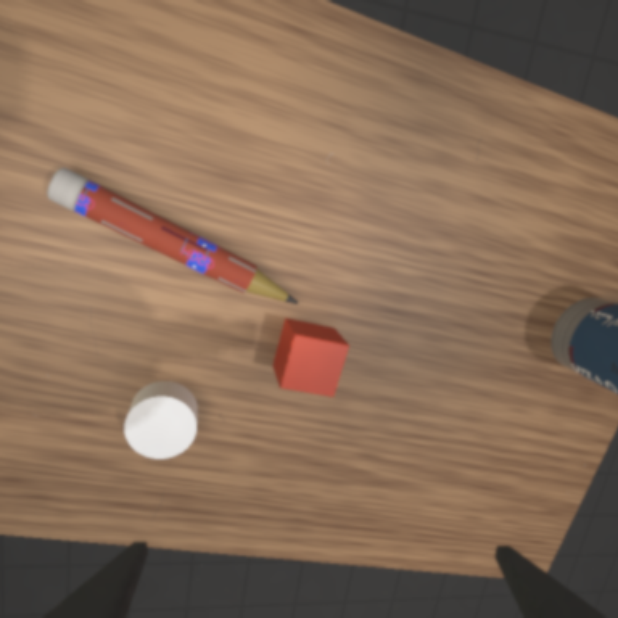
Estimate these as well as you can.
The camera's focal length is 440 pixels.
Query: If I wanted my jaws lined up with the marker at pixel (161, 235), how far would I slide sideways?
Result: Left by 0.069 m.
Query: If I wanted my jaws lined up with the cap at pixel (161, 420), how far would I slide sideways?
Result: Left by 0.075 m.
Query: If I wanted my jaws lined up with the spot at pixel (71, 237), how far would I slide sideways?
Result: Left by 0.115 m.
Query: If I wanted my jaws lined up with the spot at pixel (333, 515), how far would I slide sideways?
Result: Right by 0.020 m.
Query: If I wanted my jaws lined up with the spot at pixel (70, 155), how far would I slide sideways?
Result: Left by 0.111 m.
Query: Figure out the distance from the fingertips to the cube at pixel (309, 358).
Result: 0.108 m.
